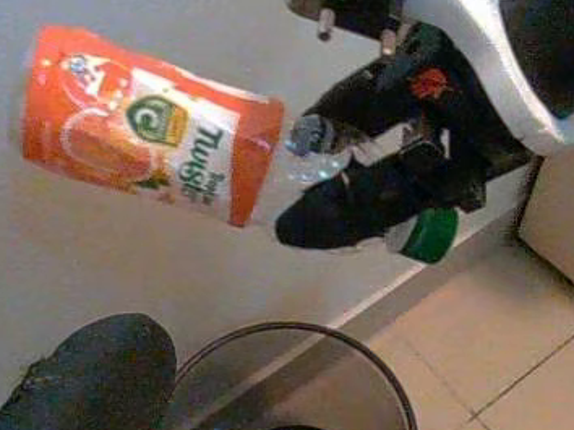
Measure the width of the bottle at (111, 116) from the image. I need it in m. 0.050 meters
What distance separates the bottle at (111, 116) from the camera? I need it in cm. 24.3 centimeters
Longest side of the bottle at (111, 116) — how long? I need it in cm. 11.0 centimeters
